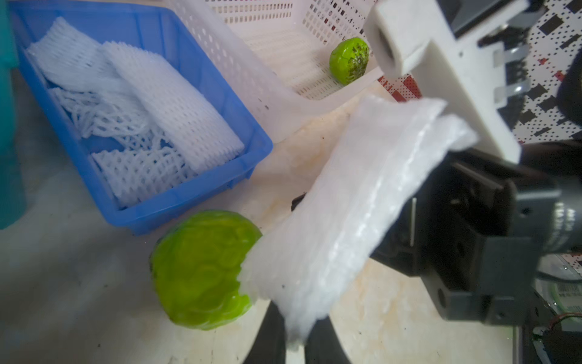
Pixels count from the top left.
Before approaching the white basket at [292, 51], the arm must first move zero centimetres to the left and twelve centimetres up.
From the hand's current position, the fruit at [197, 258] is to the left.
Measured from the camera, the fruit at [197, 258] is twelve centimetres away.
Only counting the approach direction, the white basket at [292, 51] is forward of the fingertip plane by thirty-nine centimetres.
